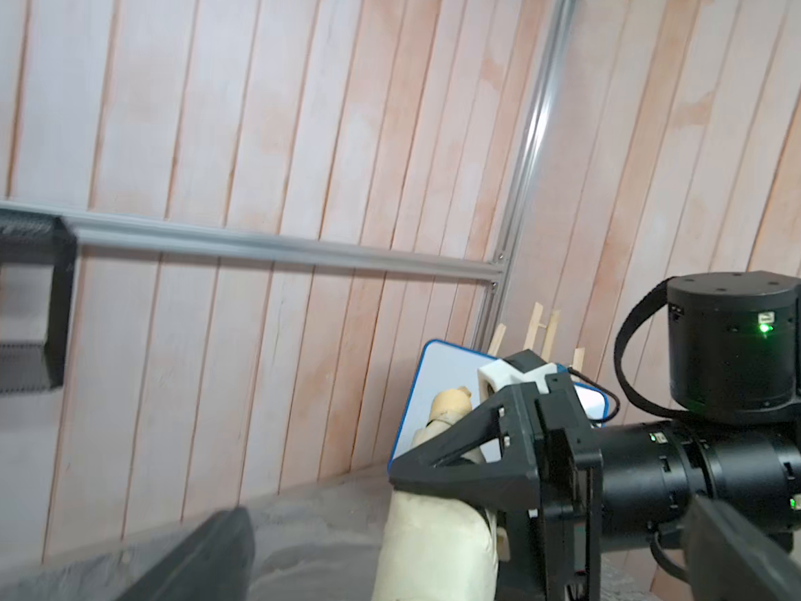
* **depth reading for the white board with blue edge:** 71.8 cm.
